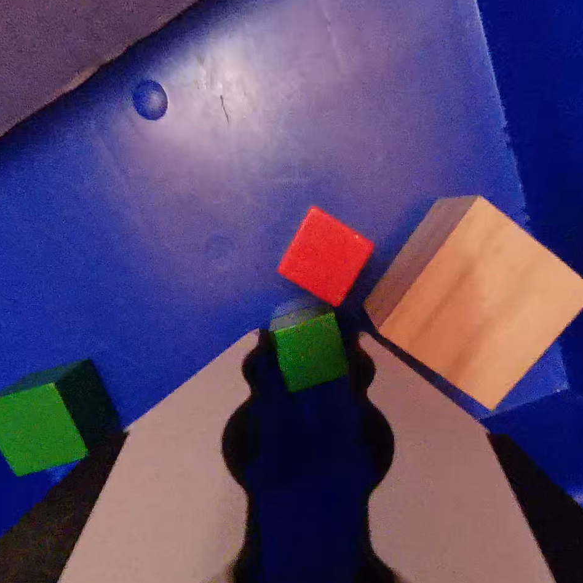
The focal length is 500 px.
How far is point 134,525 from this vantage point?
0.235ft

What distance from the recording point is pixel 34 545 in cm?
6.8

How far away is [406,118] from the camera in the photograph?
0.508 feet

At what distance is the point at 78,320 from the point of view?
16.6 cm

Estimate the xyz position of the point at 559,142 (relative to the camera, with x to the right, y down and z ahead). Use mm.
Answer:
(66, -34, 130)

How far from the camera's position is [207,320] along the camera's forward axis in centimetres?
16.5

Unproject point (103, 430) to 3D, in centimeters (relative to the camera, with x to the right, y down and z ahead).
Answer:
(-6.2, 4.7, 15.8)

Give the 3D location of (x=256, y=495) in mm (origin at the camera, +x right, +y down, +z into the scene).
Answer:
(-13, 77, 173)

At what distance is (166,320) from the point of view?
0.165m

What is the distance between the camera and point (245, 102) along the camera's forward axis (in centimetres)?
15.5

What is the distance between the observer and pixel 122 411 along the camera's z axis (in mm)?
170

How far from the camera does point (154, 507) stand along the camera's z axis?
75mm
